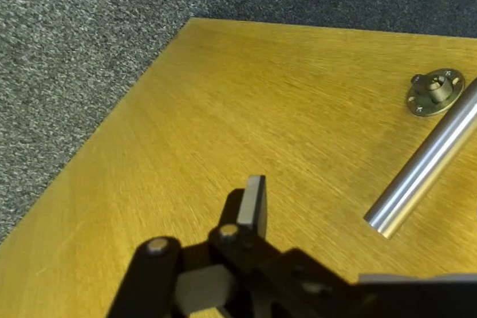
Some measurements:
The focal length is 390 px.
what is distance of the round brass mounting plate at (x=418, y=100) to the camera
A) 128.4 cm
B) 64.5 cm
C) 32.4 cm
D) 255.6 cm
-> C)
